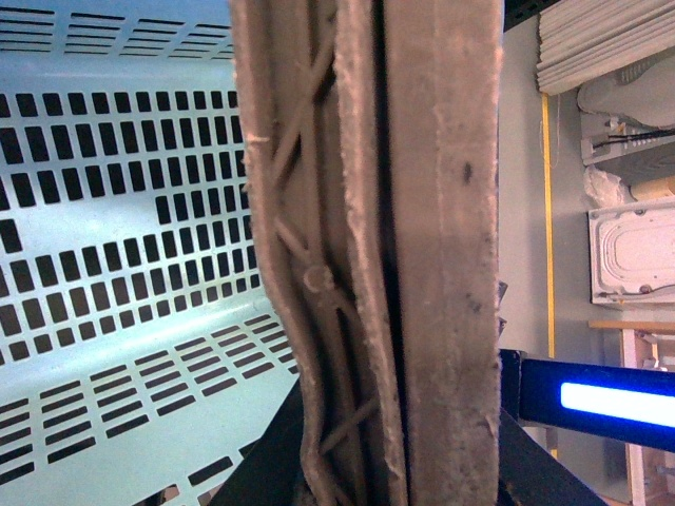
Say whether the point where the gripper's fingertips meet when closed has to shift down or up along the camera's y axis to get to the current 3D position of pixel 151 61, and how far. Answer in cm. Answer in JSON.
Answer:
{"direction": "up", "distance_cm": 14.6}

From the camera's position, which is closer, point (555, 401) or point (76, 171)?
point (76, 171)

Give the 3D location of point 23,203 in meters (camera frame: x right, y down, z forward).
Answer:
(-0.190, -0.033, 0.253)

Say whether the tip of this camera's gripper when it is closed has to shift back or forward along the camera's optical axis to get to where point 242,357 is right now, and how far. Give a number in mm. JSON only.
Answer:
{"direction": "forward", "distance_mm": 207}

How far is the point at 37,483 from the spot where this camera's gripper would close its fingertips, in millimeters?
220

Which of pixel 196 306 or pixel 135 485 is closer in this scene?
pixel 135 485

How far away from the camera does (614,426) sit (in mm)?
298

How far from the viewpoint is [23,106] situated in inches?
9.45

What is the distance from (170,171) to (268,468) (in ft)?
0.89

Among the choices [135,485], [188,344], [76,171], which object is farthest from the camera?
[188,344]

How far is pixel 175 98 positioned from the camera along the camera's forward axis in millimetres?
289

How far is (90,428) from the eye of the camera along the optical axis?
248mm

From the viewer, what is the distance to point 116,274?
11.51 inches

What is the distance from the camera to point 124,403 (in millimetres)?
268

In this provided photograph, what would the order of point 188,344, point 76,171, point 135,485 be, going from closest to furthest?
point 135,485 < point 76,171 < point 188,344

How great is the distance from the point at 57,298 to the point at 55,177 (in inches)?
3.10

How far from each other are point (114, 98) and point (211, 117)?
6.4cm

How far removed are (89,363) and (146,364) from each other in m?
0.04

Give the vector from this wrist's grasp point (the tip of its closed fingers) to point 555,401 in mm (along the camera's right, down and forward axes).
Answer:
(162, 91, 225)

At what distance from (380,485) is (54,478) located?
228mm

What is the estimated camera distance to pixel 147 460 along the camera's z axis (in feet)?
0.75

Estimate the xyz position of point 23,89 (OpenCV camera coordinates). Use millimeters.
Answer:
(-178, -96, 237)

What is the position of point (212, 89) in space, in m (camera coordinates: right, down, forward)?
(-0.090, -0.121, 0.301)

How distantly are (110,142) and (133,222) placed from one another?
0.06 metres

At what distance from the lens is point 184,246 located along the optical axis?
1.037ft

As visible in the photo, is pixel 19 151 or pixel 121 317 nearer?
pixel 19 151

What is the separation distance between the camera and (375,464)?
0.227ft
